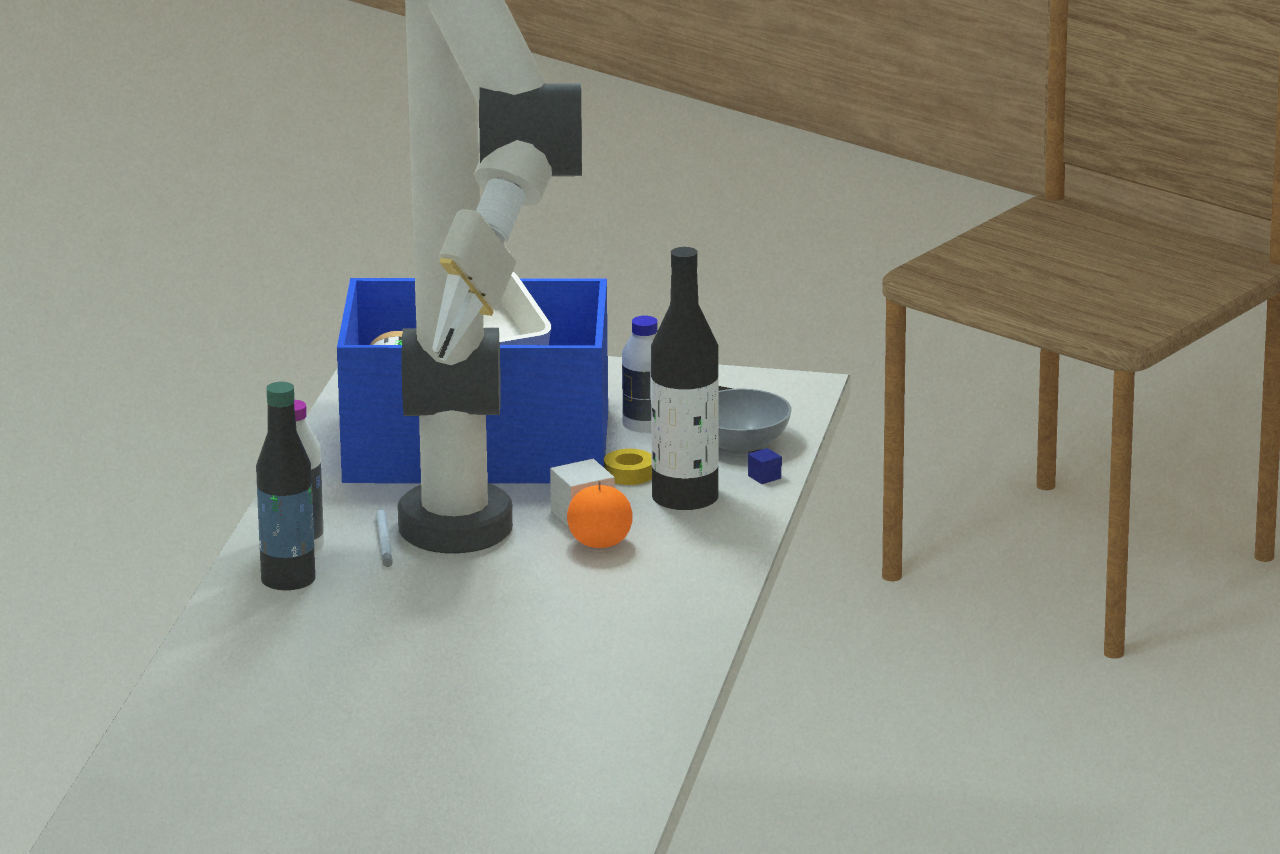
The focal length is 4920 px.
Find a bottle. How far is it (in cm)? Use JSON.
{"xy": [284, 497], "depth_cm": 534.2}
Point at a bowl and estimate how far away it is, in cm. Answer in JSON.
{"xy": [751, 419], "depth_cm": 575.5}
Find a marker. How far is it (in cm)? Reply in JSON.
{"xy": [384, 538], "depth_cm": 547.9}
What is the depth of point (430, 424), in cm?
543.8
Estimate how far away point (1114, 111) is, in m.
6.93
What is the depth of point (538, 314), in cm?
563.2
